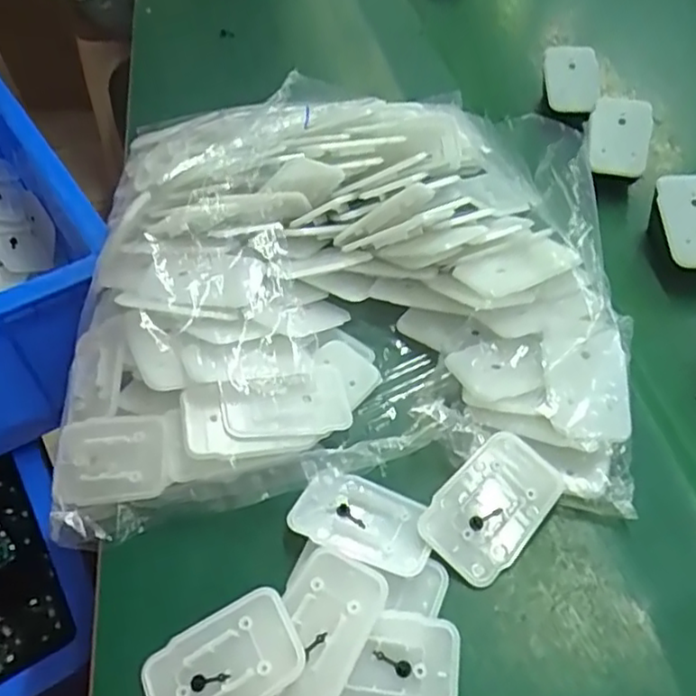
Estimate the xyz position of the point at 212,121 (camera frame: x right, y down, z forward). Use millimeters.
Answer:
(-90, -150, 432)

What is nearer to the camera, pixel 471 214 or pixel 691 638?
pixel 691 638

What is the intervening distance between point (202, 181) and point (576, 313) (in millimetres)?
224

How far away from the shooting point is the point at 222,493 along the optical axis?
331 mm

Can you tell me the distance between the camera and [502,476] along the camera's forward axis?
1.032ft

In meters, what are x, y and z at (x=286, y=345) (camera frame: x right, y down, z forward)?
(-0.033, -0.001, 0.350)

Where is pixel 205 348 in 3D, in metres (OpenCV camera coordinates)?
(-0.076, 0.000, 0.345)

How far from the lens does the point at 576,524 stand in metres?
0.315

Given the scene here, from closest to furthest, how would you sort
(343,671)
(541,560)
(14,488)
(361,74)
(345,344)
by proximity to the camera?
(343,671) < (541,560) < (345,344) < (14,488) < (361,74)

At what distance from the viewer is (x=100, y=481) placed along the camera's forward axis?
33.5 cm

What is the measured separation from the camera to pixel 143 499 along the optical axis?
1.076 ft

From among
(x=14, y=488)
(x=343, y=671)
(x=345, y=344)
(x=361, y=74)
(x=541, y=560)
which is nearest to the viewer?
(x=343, y=671)

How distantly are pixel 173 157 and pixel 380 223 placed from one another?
5.32 inches

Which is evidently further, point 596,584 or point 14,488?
point 14,488

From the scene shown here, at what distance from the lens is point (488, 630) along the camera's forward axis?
289 millimetres

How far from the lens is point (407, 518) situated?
0.320 m

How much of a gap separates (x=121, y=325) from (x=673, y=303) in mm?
337

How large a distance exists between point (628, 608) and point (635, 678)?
0.029 metres

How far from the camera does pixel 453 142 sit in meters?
0.437

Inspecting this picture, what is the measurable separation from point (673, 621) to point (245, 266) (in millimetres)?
274

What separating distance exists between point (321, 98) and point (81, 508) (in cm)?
27.9

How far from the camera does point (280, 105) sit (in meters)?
0.379

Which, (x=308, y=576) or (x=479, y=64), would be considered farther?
(x=479, y=64)
